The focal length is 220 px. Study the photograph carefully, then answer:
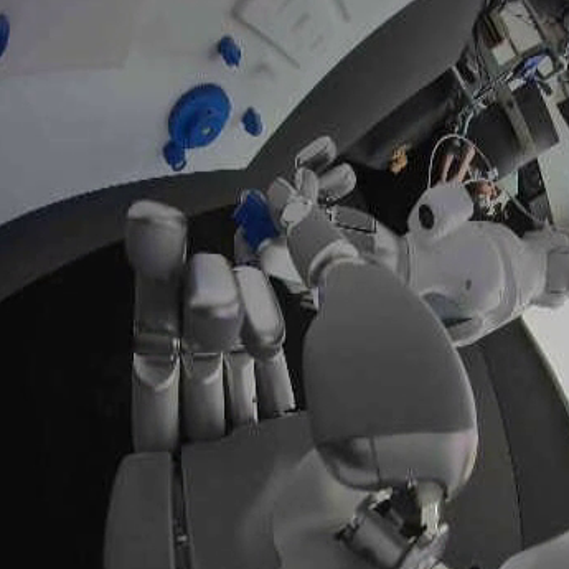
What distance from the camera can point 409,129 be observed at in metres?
1.03

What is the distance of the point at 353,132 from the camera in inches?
20.89

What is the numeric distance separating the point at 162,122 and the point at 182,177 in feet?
0.34

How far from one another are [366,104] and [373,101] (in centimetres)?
1.9

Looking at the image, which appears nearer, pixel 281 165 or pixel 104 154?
pixel 104 154

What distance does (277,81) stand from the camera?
0.20m

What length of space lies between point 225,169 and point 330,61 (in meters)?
0.19

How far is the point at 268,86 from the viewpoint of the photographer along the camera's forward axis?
20.4cm

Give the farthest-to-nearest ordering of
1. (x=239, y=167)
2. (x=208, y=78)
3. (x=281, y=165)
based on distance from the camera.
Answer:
(x=281, y=165), (x=239, y=167), (x=208, y=78)

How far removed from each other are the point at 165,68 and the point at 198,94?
36 millimetres

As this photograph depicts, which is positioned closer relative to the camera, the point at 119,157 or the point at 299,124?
the point at 119,157

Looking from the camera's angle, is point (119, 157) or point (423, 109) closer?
point (119, 157)

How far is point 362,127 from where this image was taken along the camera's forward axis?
1.725 feet

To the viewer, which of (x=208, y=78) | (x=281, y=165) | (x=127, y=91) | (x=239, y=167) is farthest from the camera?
(x=281, y=165)

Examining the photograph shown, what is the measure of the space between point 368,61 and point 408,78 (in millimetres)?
204

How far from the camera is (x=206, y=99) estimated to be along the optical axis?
0.515ft

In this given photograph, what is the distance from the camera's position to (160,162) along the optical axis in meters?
0.20

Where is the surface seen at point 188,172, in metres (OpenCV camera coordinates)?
(-0.123, -0.114, 0.256)

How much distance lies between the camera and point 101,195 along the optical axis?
17.5 cm

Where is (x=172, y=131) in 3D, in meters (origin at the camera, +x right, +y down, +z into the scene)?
(-0.100, -0.108, 0.164)

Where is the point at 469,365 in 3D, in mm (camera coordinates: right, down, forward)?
(1676, 592, 1537)

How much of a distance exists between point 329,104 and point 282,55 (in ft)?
0.61

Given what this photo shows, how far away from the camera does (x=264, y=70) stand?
0.588 ft
